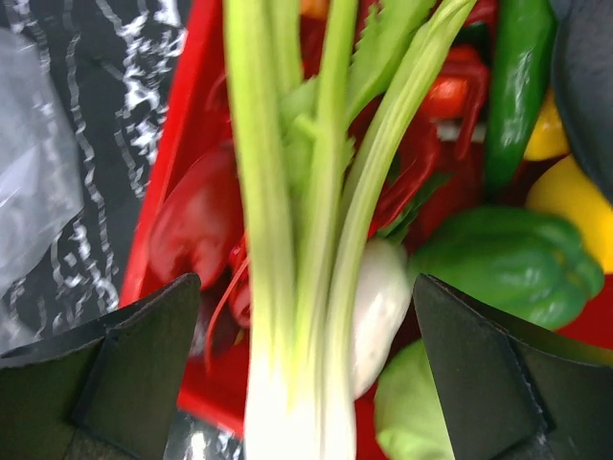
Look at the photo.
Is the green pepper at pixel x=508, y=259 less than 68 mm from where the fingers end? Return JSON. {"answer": false}
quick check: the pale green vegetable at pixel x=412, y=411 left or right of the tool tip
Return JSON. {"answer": "right"}
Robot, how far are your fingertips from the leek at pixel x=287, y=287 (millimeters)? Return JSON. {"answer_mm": 12}
